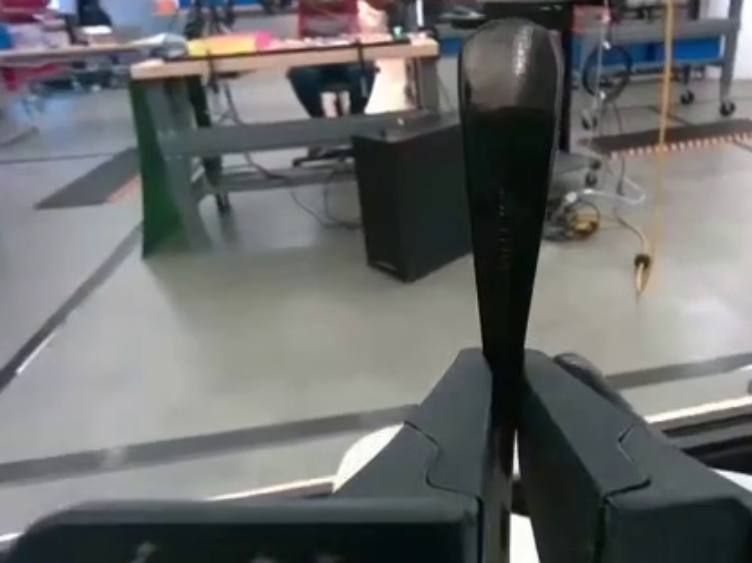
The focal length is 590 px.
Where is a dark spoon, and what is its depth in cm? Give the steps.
Location: (505, 196)
Edge pixels: (507, 20), (520, 371)
Apparent span = sqrt((520 - 507)**2 + (371 - 20)**2) = 351 px
Actual span ~ 5.6 cm
Depth = focal length * actual span / apparent span = 590 * 5.6 / 351 = 9.4 cm
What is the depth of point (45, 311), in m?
2.188
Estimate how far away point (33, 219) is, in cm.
303.7
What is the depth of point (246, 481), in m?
1.422
